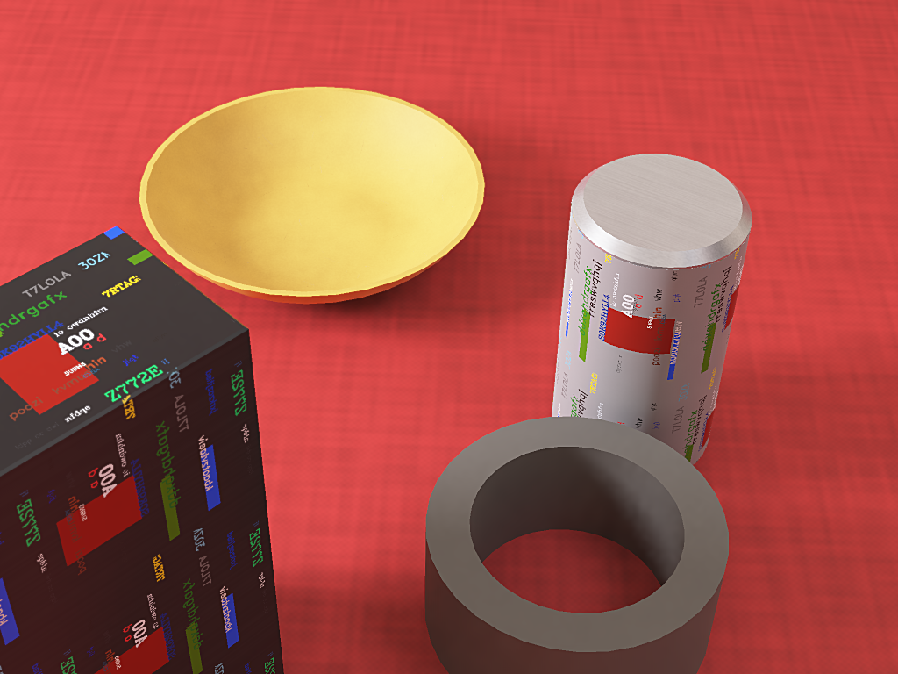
additional distance the point at (844, 185) beyond the point at (717, 612) (cm): 19.6
the bowl @ (311, 194) to the can @ (651, 297) straight line (cm): 25.3
distant one of the point at (406, 210), the can @ (651, 297): point at (406, 210)
straight-line distance the point at (406, 210) to the point at (717, 612) (cm): 26.4
